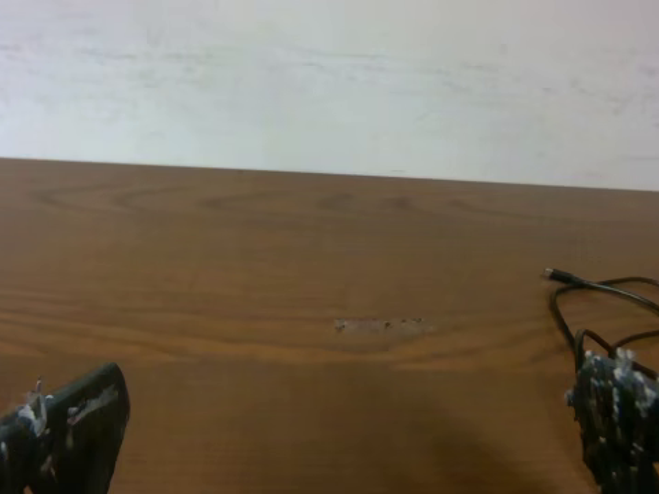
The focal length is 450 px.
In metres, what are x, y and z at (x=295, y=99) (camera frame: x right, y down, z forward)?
(-0.042, -0.185, 0.557)

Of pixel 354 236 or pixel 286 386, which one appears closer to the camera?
pixel 286 386

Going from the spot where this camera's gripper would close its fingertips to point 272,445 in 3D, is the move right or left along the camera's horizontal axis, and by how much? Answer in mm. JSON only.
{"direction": "left", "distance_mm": 36}

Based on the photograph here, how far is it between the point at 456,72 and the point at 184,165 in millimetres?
371

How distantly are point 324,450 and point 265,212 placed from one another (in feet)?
0.989

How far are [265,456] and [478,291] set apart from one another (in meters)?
0.241

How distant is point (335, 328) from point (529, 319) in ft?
0.551

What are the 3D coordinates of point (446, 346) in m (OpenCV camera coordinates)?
(0.092, 0.078, 0.346)

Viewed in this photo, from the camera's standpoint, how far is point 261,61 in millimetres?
534

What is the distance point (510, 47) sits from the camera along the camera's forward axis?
0.528 meters

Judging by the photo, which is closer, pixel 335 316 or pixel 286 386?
pixel 286 386

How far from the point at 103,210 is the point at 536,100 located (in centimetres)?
53.8

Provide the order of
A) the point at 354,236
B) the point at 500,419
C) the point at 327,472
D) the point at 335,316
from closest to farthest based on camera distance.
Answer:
the point at 327,472 → the point at 500,419 → the point at 335,316 → the point at 354,236

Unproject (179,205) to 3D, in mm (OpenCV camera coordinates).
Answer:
(-172, -48, 515)

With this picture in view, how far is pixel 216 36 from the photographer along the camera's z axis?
1.701ft

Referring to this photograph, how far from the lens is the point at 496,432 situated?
0.924 ft

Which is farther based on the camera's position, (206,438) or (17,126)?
(17,126)

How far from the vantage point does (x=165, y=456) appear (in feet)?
0.851

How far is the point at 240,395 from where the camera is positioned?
298 millimetres

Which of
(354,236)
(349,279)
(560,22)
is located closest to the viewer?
(349,279)

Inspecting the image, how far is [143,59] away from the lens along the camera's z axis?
0.531 meters

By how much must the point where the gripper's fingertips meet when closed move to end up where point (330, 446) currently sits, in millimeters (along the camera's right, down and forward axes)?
(-2, 87, 175)

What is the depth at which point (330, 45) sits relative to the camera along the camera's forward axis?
1.724 feet

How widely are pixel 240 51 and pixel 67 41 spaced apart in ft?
0.659

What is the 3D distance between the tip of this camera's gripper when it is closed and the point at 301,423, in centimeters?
20.3

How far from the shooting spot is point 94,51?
52.7 cm

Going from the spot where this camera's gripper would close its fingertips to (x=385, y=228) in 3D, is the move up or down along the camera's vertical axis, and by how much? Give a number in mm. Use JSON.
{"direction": "up", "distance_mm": 55}
